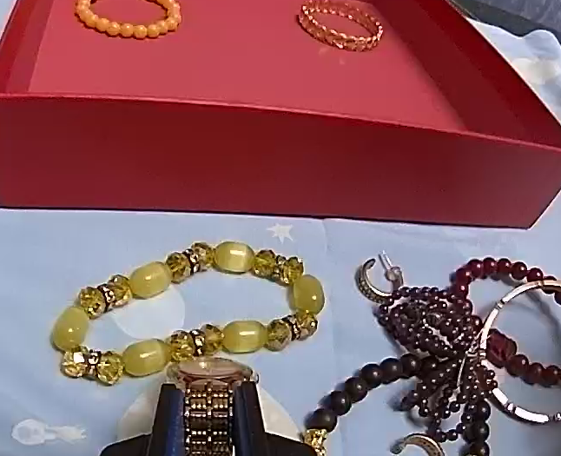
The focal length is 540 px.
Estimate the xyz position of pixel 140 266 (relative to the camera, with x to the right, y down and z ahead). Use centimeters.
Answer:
(-4.6, 1.2, 17.0)

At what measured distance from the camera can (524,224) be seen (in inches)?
9.55

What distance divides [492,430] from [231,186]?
0.408 feet

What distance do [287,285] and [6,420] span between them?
10.1 cm

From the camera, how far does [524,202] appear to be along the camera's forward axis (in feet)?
0.748

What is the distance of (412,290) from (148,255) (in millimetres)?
95

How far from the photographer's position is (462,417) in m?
0.163

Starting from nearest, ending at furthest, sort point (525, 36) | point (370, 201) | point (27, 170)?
point (27, 170)
point (370, 201)
point (525, 36)

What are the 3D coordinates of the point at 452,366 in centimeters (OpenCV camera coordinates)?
(5.8, 4.5, 16.8)

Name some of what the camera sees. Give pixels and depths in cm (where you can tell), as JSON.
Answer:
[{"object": "gold link watch", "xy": [207, 439], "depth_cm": 11.2}, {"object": "orange bead bracelet", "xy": [128, 9]}, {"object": "thin gold bangle", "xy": [523, 303]}, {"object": "gold chain bangle", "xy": [339, 23]}]

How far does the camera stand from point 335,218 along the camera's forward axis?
0.211 m

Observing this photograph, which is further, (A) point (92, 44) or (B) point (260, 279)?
(A) point (92, 44)

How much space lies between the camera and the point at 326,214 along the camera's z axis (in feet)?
0.677

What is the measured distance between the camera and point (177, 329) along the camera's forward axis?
0.158 meters

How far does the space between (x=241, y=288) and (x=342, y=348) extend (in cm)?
3.9

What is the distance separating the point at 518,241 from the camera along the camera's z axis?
23.8 cm

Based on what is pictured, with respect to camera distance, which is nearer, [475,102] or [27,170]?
[27,170]

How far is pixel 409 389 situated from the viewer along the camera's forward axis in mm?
167
